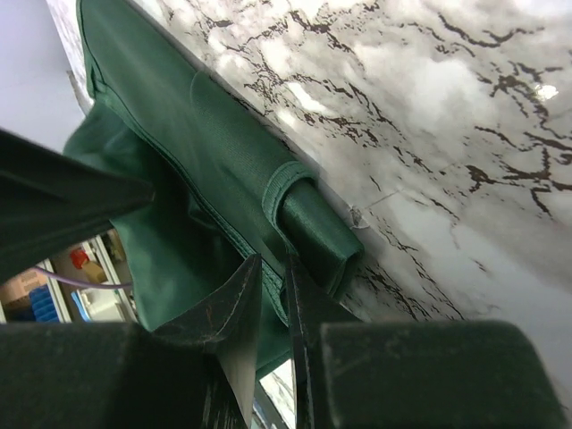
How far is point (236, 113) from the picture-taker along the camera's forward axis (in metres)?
0.136

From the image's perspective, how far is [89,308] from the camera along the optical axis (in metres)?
2.092

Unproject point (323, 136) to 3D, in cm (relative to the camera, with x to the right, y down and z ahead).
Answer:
(1.1, -2.4, 10.7)

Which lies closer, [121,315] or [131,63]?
[131,63]

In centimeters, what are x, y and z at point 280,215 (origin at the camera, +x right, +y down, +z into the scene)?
(-0.3, 0.0, 12.1)

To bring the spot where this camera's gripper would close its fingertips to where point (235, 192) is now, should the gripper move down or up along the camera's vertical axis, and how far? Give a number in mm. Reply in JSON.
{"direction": "up", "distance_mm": 30}

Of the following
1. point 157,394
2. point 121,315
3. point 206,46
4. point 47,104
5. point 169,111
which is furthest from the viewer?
point 121,315

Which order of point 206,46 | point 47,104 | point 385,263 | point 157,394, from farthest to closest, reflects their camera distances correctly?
1. point 47,104
2. point 206,46
3. point 385,263
4. point 157,394

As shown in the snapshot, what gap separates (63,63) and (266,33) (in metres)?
0.683

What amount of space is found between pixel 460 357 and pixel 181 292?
0.535ft

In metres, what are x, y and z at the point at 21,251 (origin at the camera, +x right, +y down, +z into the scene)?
(-0.110, 0.015, 0.143)

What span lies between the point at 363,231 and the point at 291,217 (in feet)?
0.078

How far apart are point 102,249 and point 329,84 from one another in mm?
2630

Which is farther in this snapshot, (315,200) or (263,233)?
(263,233)

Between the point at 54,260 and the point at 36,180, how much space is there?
8.640ft

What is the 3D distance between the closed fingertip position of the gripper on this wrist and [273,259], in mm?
4

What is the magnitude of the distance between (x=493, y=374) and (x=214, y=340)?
0.149ft

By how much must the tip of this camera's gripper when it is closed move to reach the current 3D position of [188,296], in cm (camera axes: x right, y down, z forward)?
(-4.5, 2.1, 2.8)

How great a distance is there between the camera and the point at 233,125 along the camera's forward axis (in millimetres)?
133

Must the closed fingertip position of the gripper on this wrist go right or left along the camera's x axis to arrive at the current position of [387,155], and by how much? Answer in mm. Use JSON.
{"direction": "right", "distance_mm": 31}

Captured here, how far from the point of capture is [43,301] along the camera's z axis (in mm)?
2137

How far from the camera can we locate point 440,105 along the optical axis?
0.236 ft

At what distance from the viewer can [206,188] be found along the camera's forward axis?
185mm

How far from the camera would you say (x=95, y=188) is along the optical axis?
16.8 centimetres

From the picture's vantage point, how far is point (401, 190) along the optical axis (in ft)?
0.295

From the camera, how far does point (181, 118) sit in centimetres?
16.8

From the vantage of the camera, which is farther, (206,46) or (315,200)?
(206,46)
